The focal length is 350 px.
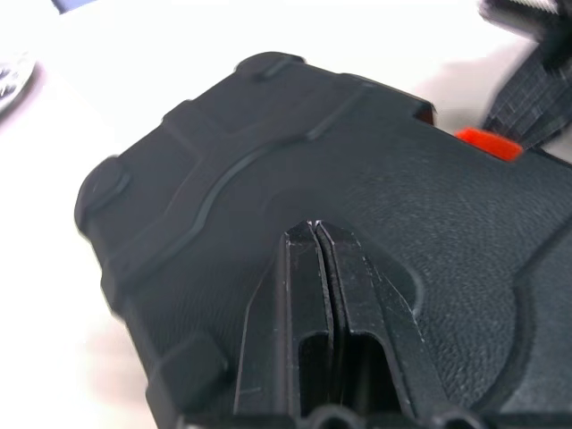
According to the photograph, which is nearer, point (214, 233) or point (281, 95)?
point (214, 233)

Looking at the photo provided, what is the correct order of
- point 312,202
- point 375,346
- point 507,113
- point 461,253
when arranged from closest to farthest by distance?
point 375,346 < point 461,253 < point 312,202 < point 507,113

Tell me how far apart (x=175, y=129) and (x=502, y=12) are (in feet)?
0.508

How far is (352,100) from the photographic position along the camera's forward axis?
5.68 inches

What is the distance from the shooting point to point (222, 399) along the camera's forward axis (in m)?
0.091

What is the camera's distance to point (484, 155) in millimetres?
114

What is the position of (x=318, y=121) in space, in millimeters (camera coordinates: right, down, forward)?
(14, -38, 143)

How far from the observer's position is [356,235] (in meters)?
0.107

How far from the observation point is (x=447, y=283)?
92 millimetres

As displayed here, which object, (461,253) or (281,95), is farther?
(281,95)

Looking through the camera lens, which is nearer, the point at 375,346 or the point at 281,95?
the point at 375,346

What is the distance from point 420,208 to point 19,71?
399 mm

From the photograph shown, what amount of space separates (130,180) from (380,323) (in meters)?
0.140

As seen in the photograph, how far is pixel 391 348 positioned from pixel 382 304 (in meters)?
0.010

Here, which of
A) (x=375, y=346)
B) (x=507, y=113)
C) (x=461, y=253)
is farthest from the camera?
(x=507, y=113)

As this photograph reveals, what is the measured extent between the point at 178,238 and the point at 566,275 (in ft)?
0.388

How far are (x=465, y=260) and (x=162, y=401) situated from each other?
9.2 cm

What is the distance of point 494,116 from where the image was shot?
15.4 cm

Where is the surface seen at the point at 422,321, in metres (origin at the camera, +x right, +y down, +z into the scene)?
(0.035, 0.027, 0.087)

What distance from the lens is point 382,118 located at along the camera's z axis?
0.441 ft

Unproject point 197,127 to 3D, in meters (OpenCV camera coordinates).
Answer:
(-0.042, -0.042, 0.171)

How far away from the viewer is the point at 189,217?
134 millimetres

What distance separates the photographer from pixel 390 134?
12.8 centimetres
